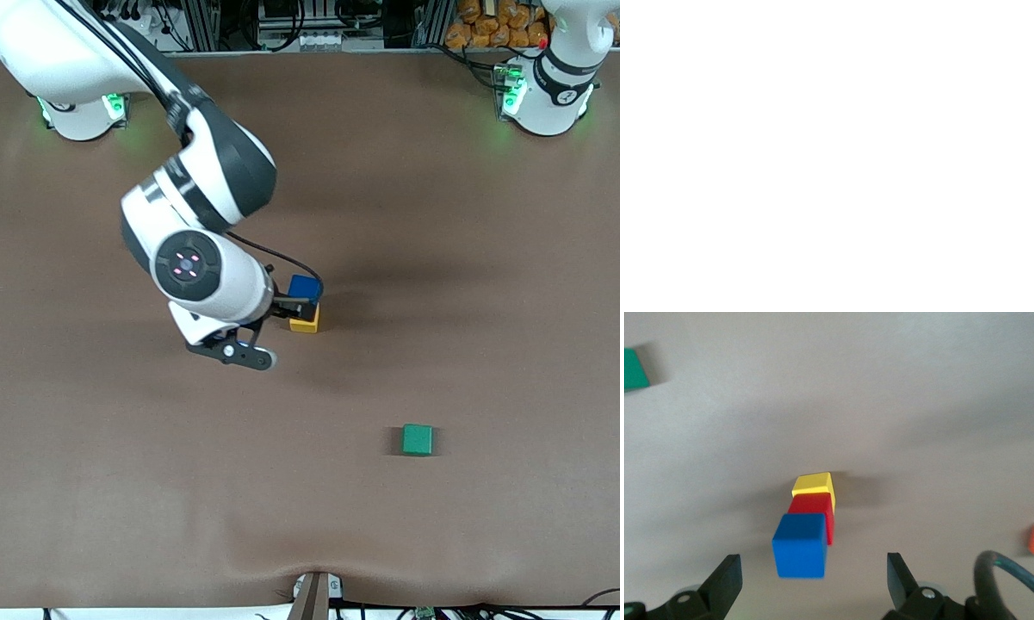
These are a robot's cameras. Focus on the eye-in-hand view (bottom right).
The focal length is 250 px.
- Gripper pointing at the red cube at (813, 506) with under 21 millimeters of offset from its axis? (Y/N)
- Y
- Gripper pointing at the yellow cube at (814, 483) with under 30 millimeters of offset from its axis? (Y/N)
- Y
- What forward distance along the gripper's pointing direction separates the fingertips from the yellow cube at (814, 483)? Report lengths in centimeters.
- 18.3 centimeters in the pointing direction.
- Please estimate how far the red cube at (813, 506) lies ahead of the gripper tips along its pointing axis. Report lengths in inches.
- 5.4 inches or so.
